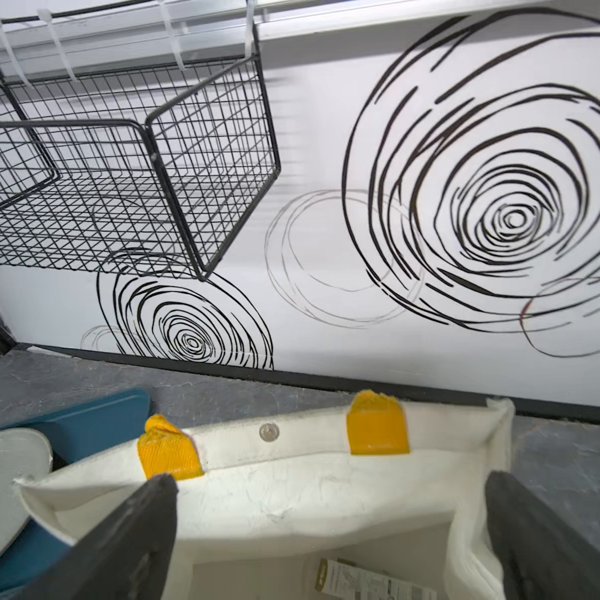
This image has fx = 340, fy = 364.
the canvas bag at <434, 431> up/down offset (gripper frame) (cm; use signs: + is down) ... 7.5
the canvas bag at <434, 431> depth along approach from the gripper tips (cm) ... 9.1
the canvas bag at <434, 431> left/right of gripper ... right
